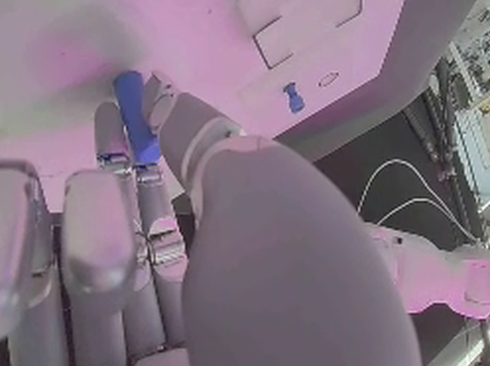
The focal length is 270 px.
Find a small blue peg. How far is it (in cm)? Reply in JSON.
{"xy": [134, 117], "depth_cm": 12.9}
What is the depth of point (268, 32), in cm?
13.1
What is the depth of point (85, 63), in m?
0.122
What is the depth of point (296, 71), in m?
0.214
